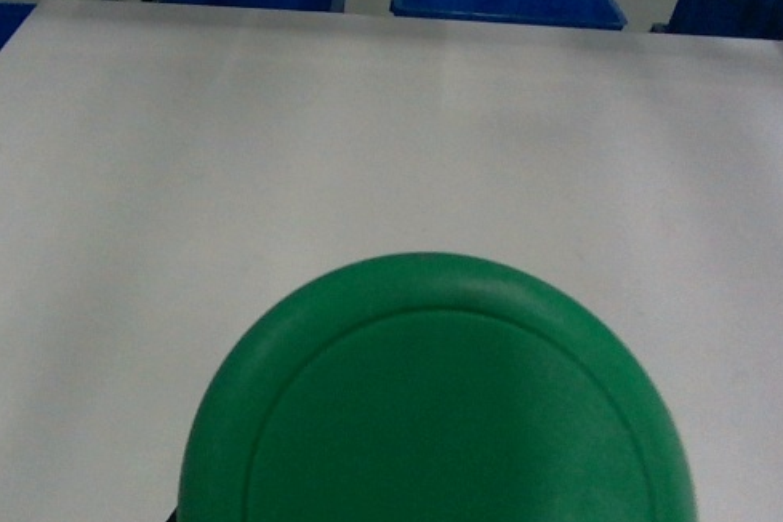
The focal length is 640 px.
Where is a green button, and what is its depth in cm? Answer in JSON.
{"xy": [439, 461], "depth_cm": 7.0}
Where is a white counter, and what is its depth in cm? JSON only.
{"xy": [101, 200], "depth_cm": 42.5}
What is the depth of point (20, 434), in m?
0.320
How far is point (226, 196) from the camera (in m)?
0.425
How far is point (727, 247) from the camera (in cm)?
39.0
